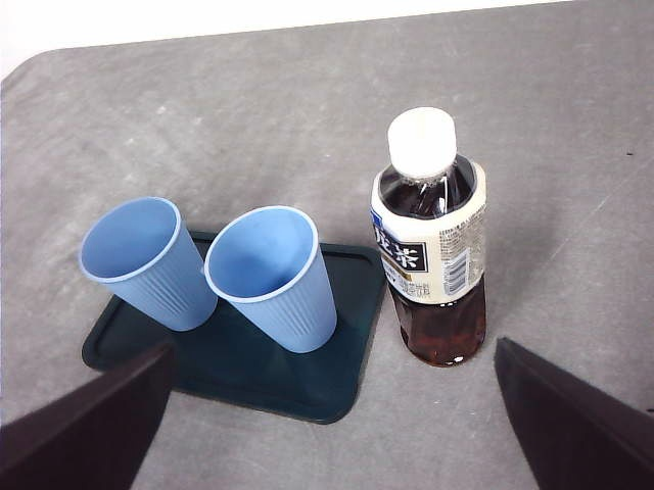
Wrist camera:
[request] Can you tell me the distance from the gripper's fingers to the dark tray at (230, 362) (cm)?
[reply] about 29.3 centimeters
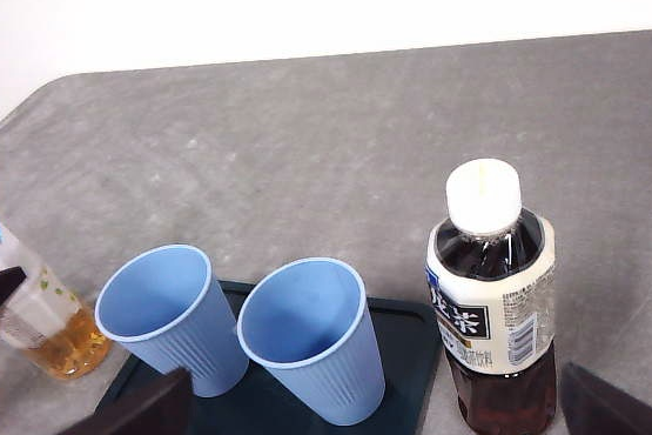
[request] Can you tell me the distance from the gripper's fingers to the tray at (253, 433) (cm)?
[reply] about 30.7 centimeters
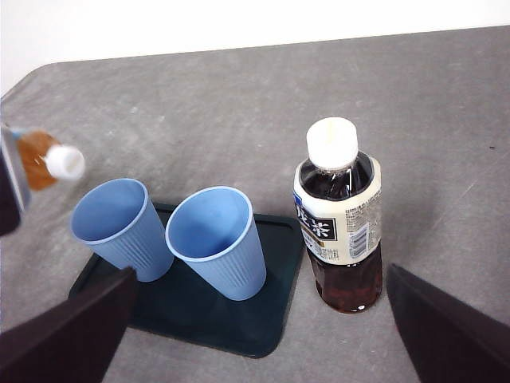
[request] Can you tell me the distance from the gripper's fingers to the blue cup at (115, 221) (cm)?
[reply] about 33.5 centimeters
